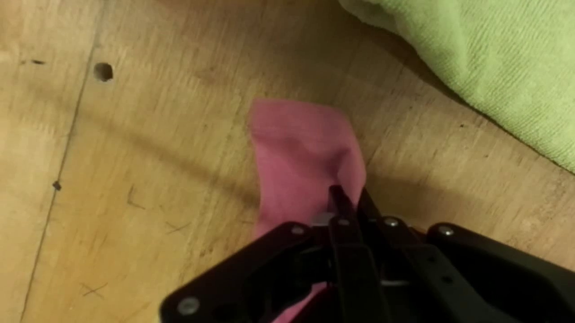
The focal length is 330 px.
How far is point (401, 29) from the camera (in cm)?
12.5
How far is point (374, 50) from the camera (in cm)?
15.8
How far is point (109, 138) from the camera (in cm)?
17.4
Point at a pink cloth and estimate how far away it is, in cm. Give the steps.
Pixel: (298, 157)
Endpoints: (257, 168), (363, 163)
Size in pixels = sqrt((363 - 257)^2 + (168 - 163)^2) = 106 px
Physical size ≈ 5.4 cm
Distance = focal length * physical size / size in pixels = 330 * 5.4 / 106 = 16.8 cm
